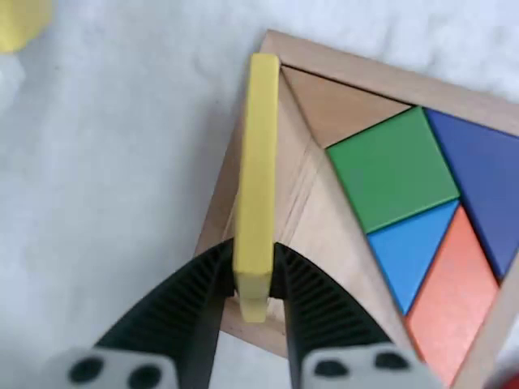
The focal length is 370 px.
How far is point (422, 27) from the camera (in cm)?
13.9
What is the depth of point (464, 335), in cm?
13.9
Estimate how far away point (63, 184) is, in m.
0.177
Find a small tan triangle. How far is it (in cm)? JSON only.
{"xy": [337, 109], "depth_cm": 14.1}
